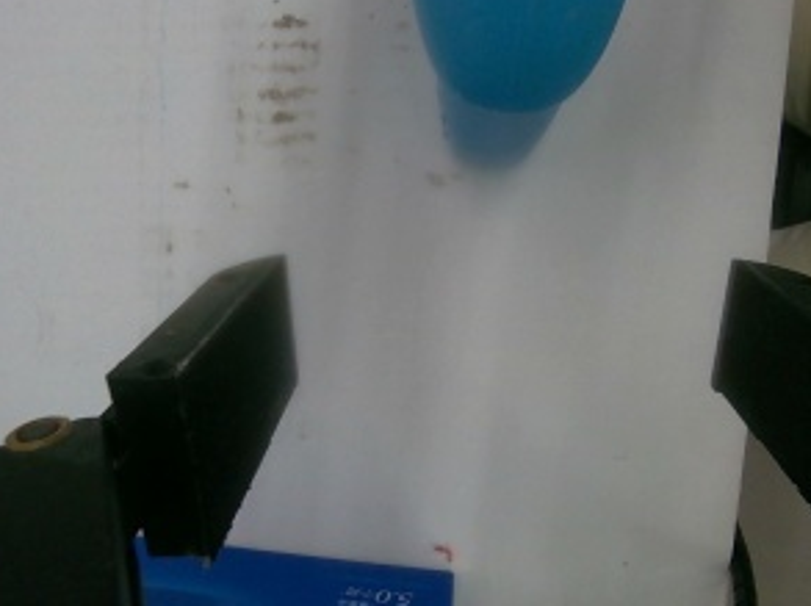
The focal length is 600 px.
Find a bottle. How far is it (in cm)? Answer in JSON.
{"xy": [524, 26], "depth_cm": 12.8}
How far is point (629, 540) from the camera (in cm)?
29.7
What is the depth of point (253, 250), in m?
0.29
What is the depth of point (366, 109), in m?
0.29
